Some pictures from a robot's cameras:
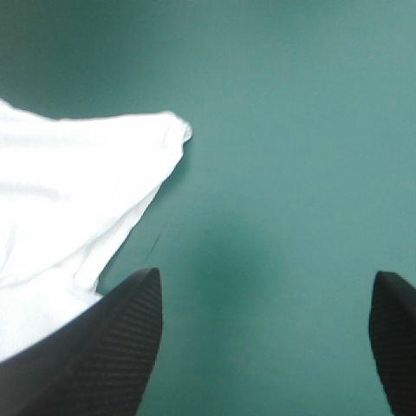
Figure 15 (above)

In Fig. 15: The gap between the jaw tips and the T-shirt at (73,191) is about 24.1 centimeters.
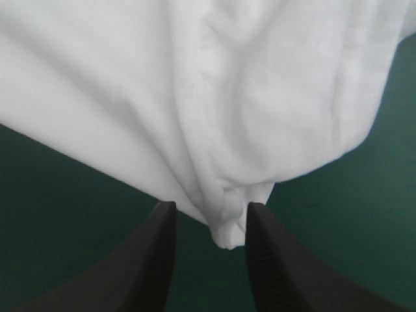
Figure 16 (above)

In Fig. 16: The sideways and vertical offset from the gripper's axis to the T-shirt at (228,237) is 1.0 centimeters to the right and 4.1 centimeters down.
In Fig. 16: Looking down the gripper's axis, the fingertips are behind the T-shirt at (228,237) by 4.7 centimeters.
